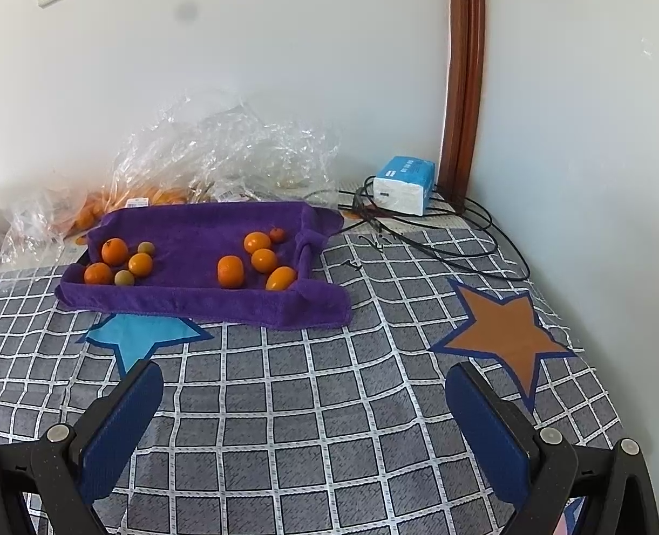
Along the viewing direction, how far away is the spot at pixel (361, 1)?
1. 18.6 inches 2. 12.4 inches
1.
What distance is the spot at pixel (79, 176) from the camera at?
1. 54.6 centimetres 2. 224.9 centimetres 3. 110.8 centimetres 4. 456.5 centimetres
1.
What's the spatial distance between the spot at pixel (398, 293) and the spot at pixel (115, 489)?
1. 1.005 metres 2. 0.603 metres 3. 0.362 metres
3.
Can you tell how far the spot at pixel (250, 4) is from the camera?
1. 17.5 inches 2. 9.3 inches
1.
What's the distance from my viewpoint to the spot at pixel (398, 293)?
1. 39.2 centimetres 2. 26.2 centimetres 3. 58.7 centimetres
1.
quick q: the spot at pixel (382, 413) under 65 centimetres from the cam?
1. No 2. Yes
2.
